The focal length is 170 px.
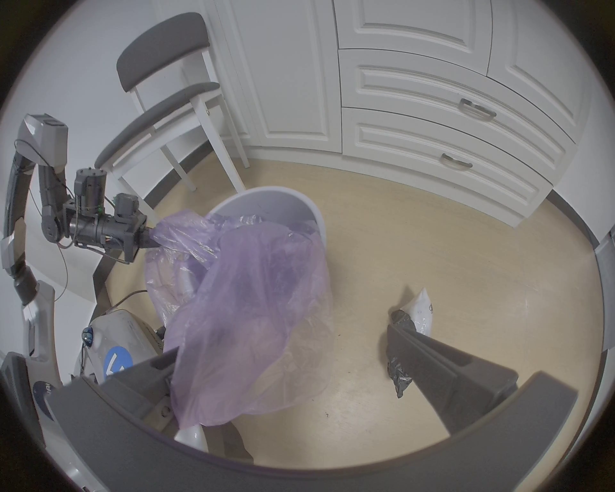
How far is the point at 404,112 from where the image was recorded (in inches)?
13.89

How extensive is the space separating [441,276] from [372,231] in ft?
0.79

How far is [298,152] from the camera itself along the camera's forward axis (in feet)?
2.23

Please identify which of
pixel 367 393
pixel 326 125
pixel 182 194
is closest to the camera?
pixel 367 393

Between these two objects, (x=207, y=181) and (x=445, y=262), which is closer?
(x=445, y=262)

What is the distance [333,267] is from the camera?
44.8cm

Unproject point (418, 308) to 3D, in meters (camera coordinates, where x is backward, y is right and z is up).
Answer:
(-0.291, 0.229, -0.127)

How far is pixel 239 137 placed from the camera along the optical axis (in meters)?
0.65

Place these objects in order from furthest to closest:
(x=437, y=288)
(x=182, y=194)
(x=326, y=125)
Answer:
(x=182, y=194) > (x=326, y=125) > (x=437, y=288)

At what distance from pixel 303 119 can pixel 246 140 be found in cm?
35.5

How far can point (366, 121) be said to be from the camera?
43.3 centimetres

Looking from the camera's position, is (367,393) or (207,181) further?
(207,181)

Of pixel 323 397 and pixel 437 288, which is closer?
pixel 323 397

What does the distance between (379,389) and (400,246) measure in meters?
0.38

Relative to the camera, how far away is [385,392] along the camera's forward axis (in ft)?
0.89

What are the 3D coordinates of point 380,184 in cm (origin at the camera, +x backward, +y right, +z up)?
(-58.9, 28.3, 24.2)

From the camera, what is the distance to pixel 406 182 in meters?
0.56

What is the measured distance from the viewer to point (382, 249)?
0.45m

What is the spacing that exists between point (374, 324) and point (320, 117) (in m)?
0.66

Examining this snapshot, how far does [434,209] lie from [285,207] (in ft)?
1.75

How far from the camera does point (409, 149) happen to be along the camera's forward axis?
44.1cm

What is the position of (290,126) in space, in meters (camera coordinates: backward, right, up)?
(-0.568, -0.069, 0.478)

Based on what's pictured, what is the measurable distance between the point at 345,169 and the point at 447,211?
0.43 m
